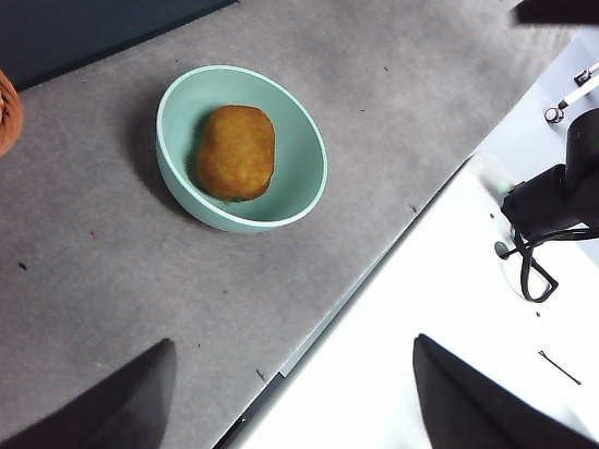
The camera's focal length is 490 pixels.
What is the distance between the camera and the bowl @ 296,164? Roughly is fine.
Depth: 15in.
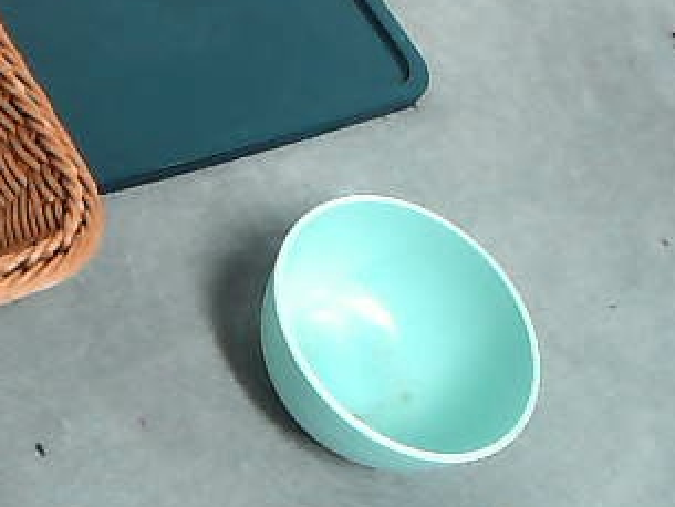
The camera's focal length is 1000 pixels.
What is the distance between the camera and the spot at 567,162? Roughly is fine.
Depth: 24in.
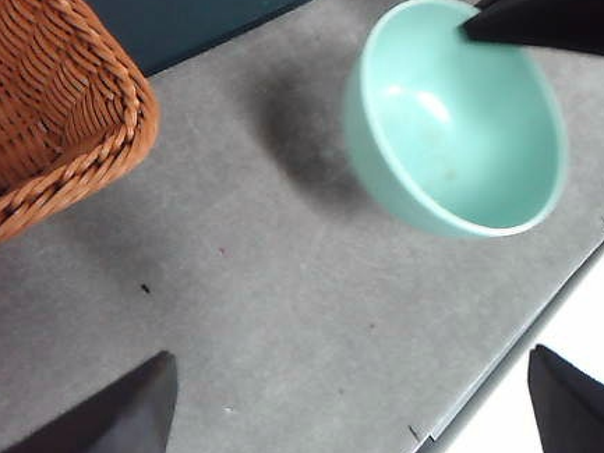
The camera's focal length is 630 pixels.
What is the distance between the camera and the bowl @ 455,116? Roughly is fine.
Depth: 14in.
